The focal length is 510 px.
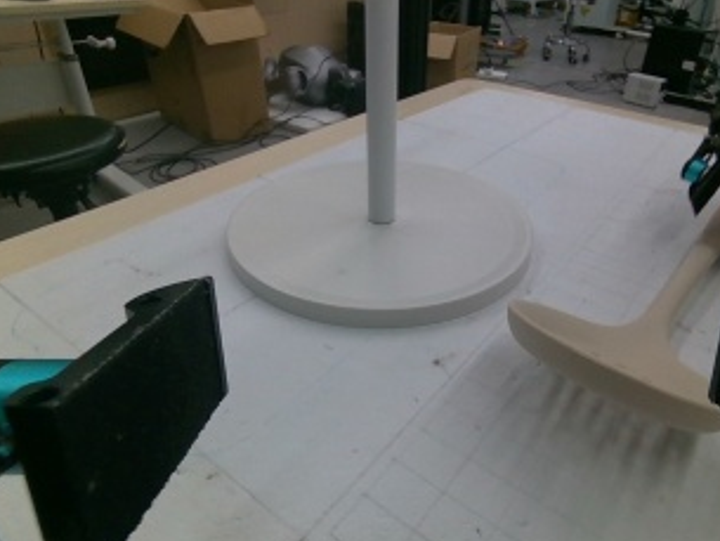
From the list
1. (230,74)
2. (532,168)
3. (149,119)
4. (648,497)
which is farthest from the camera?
(149,119)

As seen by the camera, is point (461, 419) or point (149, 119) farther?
point (149, 119)

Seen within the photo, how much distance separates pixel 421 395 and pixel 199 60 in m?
2.08

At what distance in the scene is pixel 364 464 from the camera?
0.21 m

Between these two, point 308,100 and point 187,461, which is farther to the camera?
point 308,100

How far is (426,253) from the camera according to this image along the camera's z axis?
0.32m

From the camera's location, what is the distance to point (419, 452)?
21.0 centimetres

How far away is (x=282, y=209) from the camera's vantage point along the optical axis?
37.0 centimetres

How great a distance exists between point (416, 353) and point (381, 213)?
120 mm

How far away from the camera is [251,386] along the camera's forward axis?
244mm

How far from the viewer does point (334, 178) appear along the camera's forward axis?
414 mm

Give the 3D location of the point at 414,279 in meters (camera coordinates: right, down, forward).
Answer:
(0.032, 0.005, 0.296)

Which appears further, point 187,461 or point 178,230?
point 178,230

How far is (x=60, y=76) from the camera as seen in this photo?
1.71m

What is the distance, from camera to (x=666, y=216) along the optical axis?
1.270ft

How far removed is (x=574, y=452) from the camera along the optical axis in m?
0.21

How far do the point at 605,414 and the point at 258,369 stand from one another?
0.539 feet

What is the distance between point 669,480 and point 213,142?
225.4 centimetres

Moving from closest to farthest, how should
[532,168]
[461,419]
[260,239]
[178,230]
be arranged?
[461,419] → [260,239] → [178,230] → [532,168]

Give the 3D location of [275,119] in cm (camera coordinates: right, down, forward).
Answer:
(-39.5, -71.5, 246.8)

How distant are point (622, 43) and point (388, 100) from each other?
14.725ft

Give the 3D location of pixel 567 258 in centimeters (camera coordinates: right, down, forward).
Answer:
(14.1, -0.8, 33.5)

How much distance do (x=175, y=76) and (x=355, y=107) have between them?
0.83 meters
